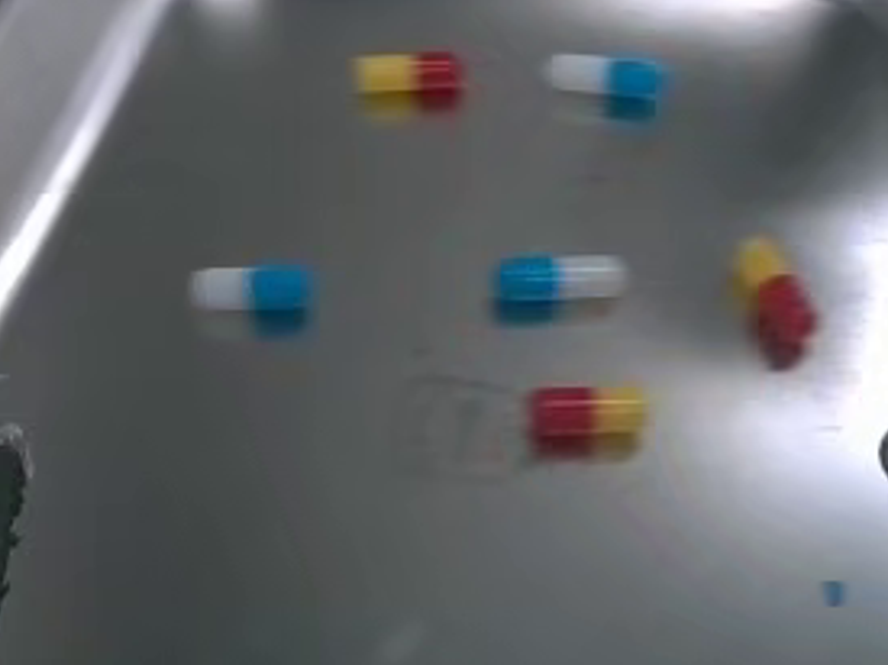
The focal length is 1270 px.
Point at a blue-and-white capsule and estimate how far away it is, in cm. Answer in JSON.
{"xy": [628, 88], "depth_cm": 24.7}
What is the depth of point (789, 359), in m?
0.203
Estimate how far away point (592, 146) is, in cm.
24.0
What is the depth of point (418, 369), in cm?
20.8
